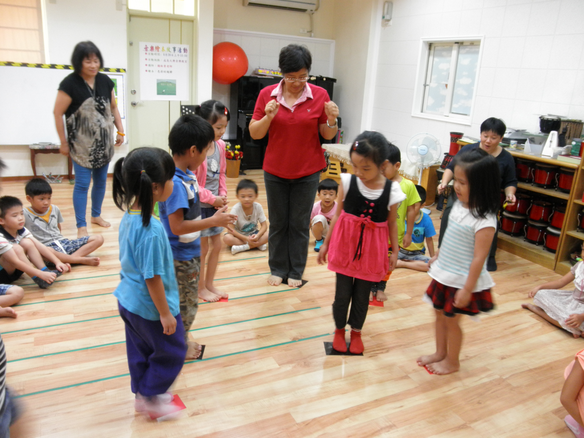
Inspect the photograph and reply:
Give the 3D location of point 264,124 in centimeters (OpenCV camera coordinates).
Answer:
(-16, -56, 266)

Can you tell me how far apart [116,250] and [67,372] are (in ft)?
5.17

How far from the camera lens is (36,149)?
5.23 m

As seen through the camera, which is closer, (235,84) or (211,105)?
(211,105)

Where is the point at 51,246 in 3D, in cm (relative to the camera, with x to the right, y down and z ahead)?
(-167, 19, 315)

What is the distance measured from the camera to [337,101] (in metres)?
7.67

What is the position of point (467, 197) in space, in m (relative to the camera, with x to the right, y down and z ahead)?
(0.74, -0.09, 1.91)

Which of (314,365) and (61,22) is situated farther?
(61,22)

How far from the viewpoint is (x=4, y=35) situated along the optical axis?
6.20 m

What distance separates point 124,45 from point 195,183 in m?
4.58

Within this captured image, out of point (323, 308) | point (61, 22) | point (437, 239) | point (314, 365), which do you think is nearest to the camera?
point (314, 365)

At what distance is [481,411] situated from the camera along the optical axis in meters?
1.98

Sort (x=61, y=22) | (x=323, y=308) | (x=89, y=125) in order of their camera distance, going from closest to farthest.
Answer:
(x=323, y=308) → (x=89, y=125) → (x=61, y=22)

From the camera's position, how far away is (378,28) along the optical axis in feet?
21.4

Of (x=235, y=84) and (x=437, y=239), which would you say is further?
(x=235, y=84)

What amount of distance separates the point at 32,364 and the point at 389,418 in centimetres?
164

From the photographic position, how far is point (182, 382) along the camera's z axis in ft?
6.70

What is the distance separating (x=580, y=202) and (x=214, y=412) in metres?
3.14

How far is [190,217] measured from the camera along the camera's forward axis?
1.90 meters

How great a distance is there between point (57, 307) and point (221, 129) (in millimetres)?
1421

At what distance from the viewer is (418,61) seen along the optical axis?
584cm

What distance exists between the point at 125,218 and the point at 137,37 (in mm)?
5265

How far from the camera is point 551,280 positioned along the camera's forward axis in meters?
3.49
